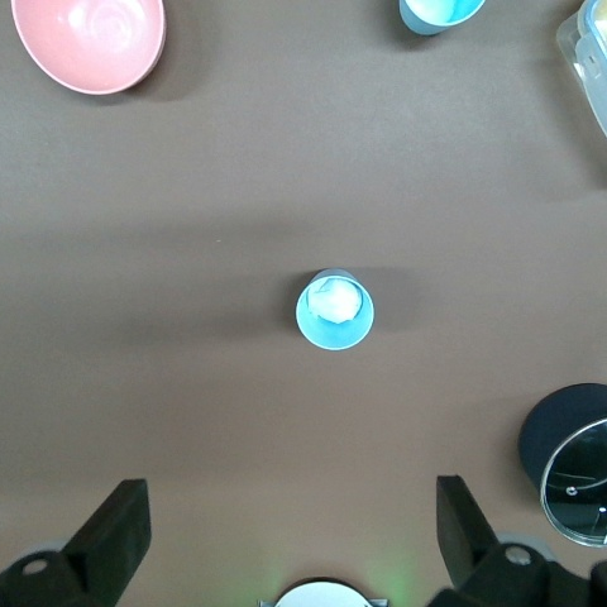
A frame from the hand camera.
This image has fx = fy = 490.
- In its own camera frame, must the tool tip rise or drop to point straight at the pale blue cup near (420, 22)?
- Up.
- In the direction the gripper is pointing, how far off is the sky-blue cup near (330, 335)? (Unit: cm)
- 36.7 centimetres.
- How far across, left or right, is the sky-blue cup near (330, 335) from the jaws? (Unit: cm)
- Right 1.8 centimetres.
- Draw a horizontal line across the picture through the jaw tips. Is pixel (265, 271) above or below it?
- Above.
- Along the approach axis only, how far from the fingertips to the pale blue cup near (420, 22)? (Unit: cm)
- 31.1 centimetres.
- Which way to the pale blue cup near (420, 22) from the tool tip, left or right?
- Right.
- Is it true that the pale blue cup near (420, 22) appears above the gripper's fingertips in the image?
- Yes.
